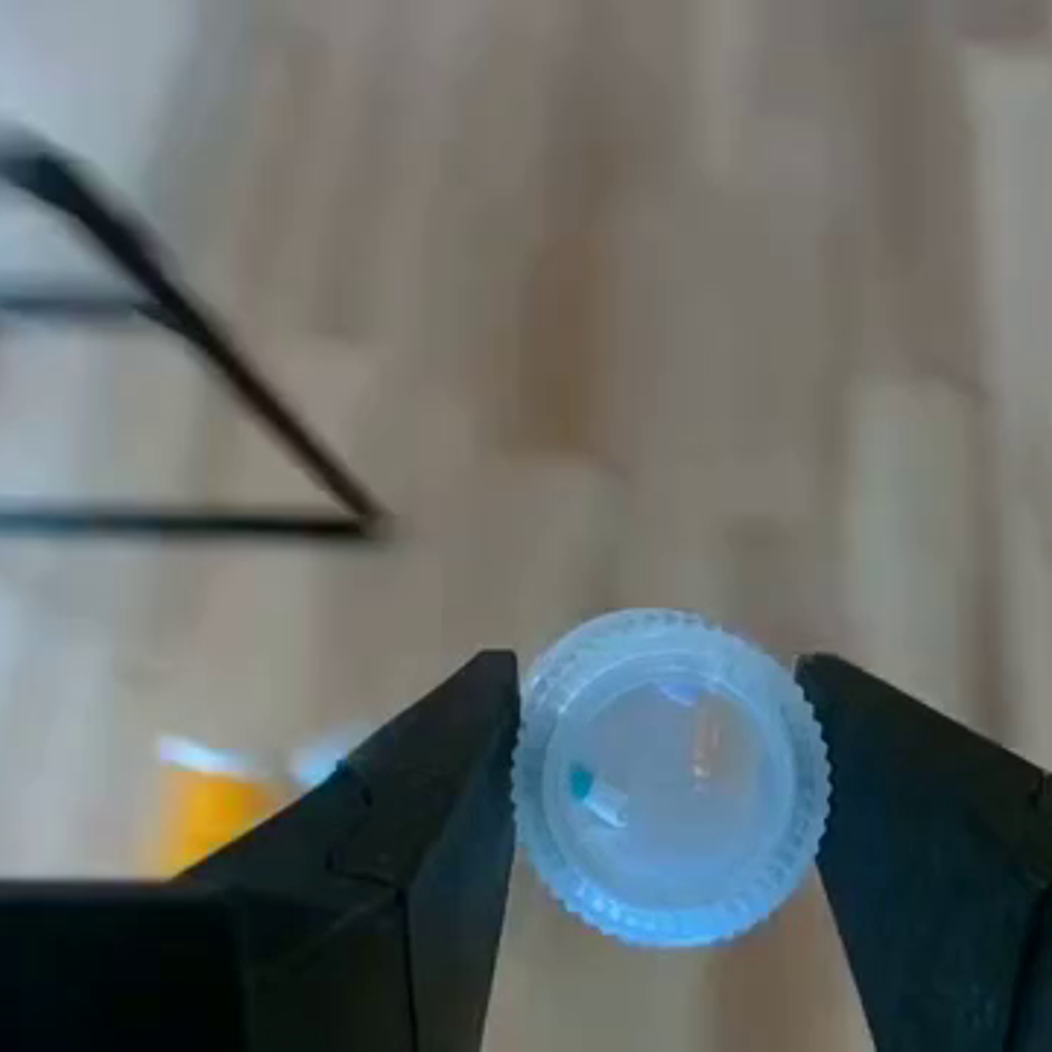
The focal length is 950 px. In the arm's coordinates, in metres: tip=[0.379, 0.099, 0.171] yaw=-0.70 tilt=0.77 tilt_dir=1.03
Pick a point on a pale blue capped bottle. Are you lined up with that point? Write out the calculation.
Pale blue capped bottle: pixel (670, 775)
Going straight down, the gripper lands at: (675, 698)
Offset right in the image ≈ 0.000 m
Offset up in the image ≈ -0.011 m
Image right, in the arm's axes = (cos(yaw), sin(yaw)) = (cos(-0.70), sin(-0.70)) = (0.765, -0.644)
Image up, in the arm's axes = (-sin(yaw), cos(yaw)) = (0.644, 0.765)
Move = offset right * image right + offset up * image up = 0.000 * (0.765, -0.644) + (-0.011) * (0.644, 0.765) = (-0.007, -0.008) m
New position = tip + move = (0.379, 0.099) + (-0.007, -0.008) = (0.372, 0.091) m
Length of the move = sqrt((-0.007)^2 + (-0.008)^2) = 0.011 m
Lined up (within 0.02 m)? 0.011 < 0.02, so yes
